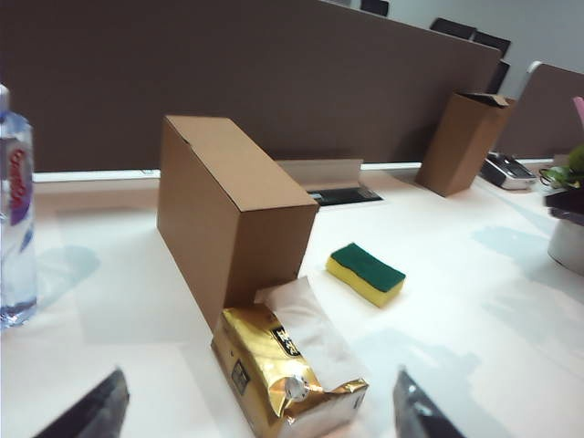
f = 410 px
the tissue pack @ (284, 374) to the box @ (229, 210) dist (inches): 6
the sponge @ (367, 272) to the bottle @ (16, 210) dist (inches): 17
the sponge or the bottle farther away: sponge
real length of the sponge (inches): 4
